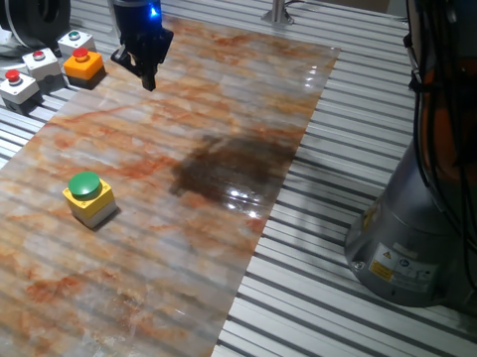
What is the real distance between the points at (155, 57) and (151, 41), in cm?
2.9
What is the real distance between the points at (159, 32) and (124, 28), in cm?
7.3
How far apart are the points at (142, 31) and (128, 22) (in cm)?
2.5
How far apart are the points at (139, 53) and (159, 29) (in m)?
0.054
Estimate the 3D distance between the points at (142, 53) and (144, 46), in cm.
1.3
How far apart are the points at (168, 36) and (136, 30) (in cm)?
9.2
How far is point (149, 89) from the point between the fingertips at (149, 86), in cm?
1.4
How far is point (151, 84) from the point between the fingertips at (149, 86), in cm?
1.6
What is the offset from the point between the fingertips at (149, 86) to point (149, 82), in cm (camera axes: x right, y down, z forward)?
0.3, -0.2, -2.3
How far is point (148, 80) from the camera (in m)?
0.816
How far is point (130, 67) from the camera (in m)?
0.764
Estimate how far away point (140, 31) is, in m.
0.721
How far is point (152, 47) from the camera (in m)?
0.778
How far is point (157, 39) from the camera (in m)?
0.770
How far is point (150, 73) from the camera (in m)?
0.823
